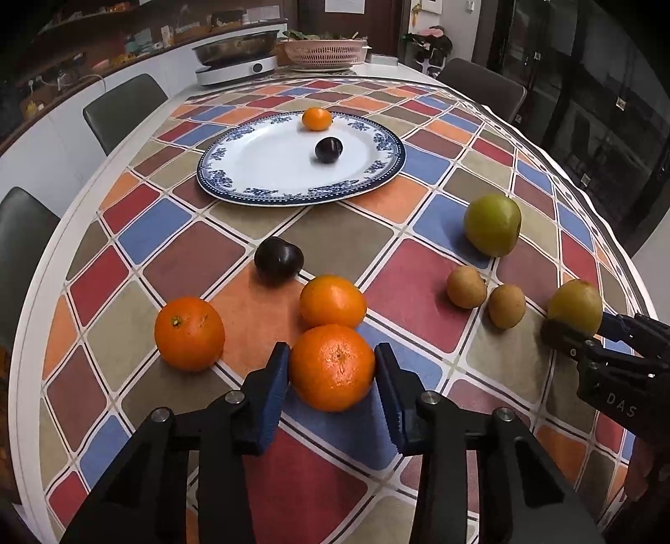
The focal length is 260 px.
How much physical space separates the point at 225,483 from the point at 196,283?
0.145m

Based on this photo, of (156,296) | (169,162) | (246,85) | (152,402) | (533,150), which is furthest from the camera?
(246,85)

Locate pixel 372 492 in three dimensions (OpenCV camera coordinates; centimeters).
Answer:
(2.0, 10.2, 9.5)

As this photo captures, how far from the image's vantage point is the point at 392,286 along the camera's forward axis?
0.161 metres

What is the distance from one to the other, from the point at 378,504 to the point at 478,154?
386 millimetres

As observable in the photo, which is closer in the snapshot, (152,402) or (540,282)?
(152,402)

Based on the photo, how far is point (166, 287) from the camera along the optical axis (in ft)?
0.517

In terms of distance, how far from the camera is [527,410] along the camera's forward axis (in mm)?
112

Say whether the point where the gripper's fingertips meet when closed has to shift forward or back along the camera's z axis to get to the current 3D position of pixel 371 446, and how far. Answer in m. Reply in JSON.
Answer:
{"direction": "back", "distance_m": 0.021}

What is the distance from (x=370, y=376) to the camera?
10.5 cm

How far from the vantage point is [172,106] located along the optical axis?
44.0cm

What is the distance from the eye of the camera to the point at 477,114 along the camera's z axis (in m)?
0.405

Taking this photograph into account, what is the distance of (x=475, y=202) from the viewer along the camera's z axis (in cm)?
16.0

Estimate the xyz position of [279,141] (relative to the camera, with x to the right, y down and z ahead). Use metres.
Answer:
(-0.062, -0.166, 0.262)

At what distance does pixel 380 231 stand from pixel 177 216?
178 mm

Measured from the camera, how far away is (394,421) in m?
0.074

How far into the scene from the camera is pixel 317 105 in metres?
0.348

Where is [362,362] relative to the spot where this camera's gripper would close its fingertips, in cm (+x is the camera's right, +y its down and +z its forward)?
(1.3, -0.2, -2.7)

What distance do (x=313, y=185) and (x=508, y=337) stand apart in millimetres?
193

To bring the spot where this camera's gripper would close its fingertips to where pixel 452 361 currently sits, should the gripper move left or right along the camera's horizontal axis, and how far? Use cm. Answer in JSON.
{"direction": "right", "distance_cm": 7.0}

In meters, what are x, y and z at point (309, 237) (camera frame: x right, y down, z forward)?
(-0.017, -0.034, 0.182)

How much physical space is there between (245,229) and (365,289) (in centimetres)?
10.3

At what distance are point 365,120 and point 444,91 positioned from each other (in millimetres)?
467

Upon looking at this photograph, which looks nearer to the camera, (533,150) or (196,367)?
(196,367)

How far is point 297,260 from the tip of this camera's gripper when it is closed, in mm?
55

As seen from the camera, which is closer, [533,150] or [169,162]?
[169,162]

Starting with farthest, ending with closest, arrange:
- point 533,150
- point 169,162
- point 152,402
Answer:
point 533,150 > point 169,162 > point 152,402
